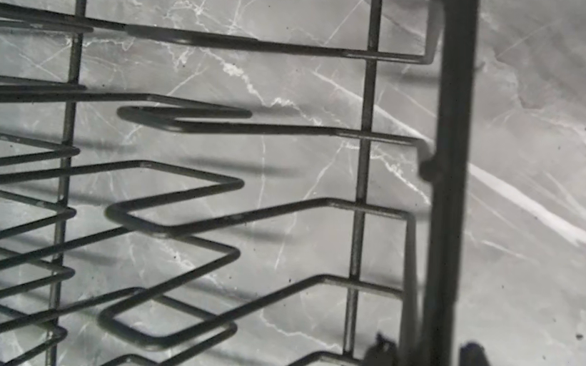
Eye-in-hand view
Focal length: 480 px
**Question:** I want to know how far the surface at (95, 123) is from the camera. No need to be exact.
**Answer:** Around 0.27 metres.

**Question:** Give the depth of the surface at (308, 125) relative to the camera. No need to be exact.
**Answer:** Around 0.21 metres.

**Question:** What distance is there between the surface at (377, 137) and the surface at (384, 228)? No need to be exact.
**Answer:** Around 0.03 metres.

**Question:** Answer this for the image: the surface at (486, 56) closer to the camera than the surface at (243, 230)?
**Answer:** Yes.

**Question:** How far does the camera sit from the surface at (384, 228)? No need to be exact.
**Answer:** Around 0.19 metres.

